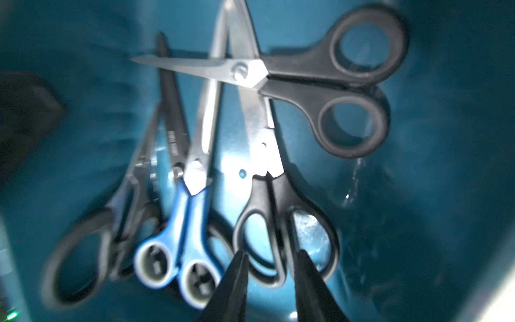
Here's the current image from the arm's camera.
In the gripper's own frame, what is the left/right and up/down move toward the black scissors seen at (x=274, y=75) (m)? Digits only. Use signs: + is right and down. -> 0.007, -0.082
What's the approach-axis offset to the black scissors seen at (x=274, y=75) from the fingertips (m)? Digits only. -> 0.042
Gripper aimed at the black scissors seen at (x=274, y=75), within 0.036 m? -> no
